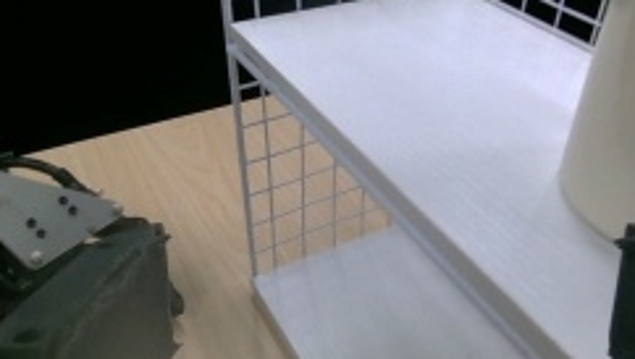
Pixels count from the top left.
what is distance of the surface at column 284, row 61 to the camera 27 cm
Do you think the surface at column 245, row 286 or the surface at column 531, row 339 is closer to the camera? the surface at column 531, row 339
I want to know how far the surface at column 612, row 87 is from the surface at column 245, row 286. 32 cm
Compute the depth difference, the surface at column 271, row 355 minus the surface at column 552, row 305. 23 cm
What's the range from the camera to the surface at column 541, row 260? 16 cm
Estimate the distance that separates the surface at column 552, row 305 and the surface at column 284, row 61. 17 cm
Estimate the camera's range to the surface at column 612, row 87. 16 cm
